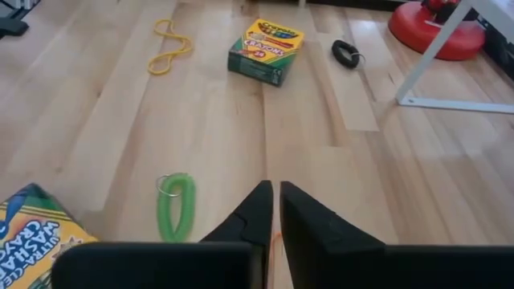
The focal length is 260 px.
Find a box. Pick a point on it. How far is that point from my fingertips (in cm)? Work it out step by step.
Where the fingertips would meet: pixel (280, 191), depth ≈ 10.9 cm
Box: pixel (263, 51), depth ≈ 32.3 cm
Ahead = object depth - fingertip depth = 32.3 - 10.9 = 21.4 cm
Right of the fingertips ≈ 0.0 cm
Down from the fingertips ≈ -13.7 cm
Distance = sqrt(ahead^2 + right^2 + down^2) = sqrt(21.4^2 + 0.0^2 + (-13.7)^2) = 25.4 cm
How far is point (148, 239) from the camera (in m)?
0.20
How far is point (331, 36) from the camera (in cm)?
41.8
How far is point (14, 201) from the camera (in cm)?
18.5
